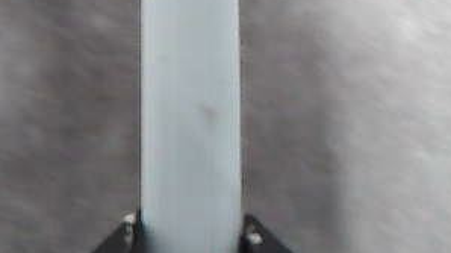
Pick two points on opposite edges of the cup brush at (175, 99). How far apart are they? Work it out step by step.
Real size ≈ 1.7 cm
Opposite edges: (141, 99), (239, 99)
Size in pixels = 239 - 141 = 98 px
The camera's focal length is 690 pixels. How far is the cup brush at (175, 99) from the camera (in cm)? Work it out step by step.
Depth = focal length × real size / size in pixels = 690 × 1.7 / 98 = 12.0 cm
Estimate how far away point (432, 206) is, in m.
0.176
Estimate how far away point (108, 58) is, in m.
0.169
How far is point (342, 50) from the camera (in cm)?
18.2
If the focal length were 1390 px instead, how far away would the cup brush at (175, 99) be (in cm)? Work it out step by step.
Depth = focal length × real size / size in pixels = 1390 × 1.7 / 98 = 24.1 cm
